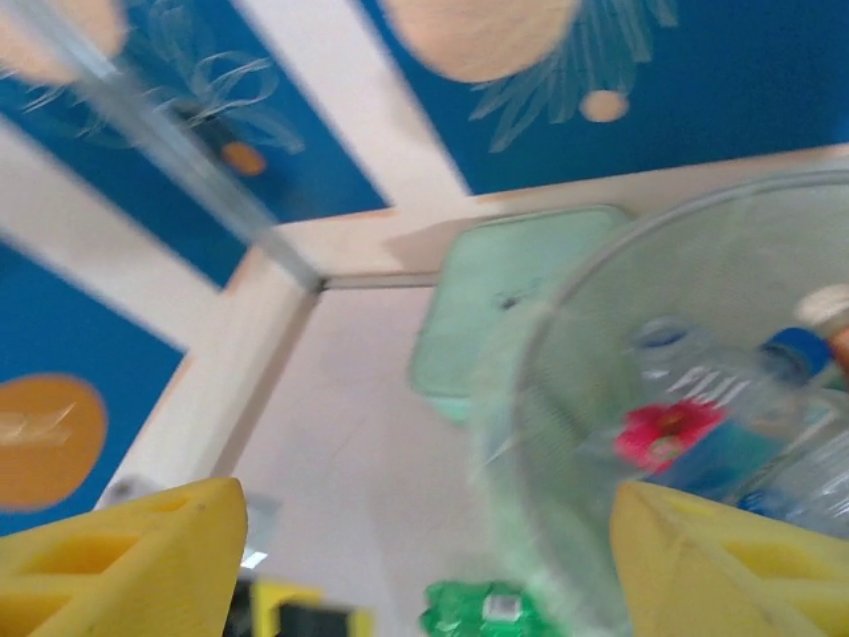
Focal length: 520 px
**left/right distance from the fingertips to the blue cap
Reply in plain English.**
21cm right, approximately.

**Relative move from jaws to the green bottle? Reply in plain English.**
The move is 6cm right, 34cm down and 21cm forward.

**Report the depth value at the blue cap. Reply in plain English.**
Estimated at 30cm.

